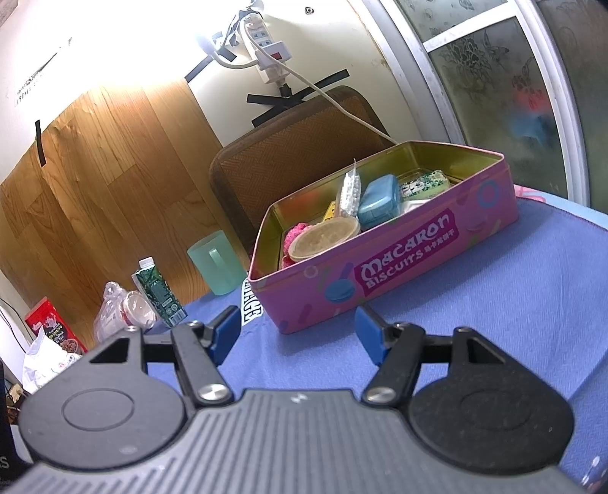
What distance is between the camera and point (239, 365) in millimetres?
265

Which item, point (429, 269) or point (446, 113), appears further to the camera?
point (446, 113)

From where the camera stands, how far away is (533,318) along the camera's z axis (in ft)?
0.454

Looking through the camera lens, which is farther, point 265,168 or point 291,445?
point 265,168

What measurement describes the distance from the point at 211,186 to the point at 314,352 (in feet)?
1.325

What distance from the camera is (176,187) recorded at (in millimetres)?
529

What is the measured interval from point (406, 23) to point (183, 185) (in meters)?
0.565

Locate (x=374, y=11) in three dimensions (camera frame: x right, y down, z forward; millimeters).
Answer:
(165, -488, 430)

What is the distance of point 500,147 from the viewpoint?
0.413 m

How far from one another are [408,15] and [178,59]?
1.555 feet

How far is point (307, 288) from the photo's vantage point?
0.252 m

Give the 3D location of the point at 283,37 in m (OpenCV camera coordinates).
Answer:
(-0.027, -0.425, 0.470)

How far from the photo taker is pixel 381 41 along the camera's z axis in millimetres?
470

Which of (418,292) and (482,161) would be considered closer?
(418,292)

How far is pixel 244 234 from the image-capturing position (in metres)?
0.547

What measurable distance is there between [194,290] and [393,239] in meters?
0.454

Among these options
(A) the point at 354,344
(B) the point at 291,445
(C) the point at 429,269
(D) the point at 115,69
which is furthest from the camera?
(D) the point at 115,69

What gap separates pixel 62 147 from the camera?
1.481 ft

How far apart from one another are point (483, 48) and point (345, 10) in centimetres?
32.5

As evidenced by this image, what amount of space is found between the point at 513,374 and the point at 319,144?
20.25 inches

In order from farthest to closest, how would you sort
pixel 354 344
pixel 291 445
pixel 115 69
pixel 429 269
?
pixel 115 69 → pixel 429 269 → pixel 354 344 → pixel 291 445

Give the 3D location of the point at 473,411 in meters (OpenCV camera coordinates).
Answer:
(0.036, 0.034, 0.041)

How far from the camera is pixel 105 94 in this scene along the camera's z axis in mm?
440
